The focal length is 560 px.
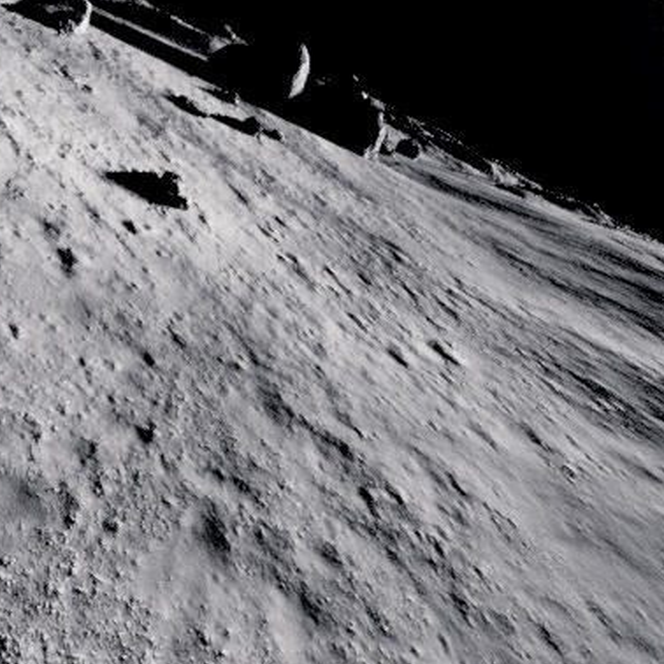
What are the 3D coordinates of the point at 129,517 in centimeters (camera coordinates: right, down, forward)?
(-277, 256, 844)

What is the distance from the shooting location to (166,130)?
28083mm

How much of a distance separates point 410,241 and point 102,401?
29.4 meters

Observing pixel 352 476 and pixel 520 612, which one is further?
pixel 352 476

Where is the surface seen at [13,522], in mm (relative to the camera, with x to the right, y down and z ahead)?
(-3884, 2330, 7640)

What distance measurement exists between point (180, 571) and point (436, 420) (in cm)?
886

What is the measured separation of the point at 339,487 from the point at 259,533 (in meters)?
2.28

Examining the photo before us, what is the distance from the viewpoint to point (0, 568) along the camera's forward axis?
7.11m

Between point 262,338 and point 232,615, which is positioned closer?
point 232,615

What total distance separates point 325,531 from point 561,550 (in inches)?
237

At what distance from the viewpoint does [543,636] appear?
986 cm

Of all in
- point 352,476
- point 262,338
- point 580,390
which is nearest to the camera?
point 352,476

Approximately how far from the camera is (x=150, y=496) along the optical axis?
8909 mm

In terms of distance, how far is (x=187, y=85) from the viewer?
40925 millimetres

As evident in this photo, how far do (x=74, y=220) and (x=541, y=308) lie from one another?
96.6 ft

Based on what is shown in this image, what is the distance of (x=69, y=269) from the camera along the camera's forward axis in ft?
42.8

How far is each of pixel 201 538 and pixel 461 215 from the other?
55944mm

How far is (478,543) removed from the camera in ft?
37.4

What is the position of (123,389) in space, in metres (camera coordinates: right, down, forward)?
(-3.65, 0.99, 10.67)

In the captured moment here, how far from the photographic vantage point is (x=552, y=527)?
13155 millimetres

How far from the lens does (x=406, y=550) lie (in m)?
10.3

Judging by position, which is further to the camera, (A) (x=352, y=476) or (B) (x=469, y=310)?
(B) (x=469, y=310)

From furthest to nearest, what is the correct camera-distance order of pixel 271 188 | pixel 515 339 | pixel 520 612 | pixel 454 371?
pixel 271 188
pixel 515 339
pixel 454 371
pixel 520 612
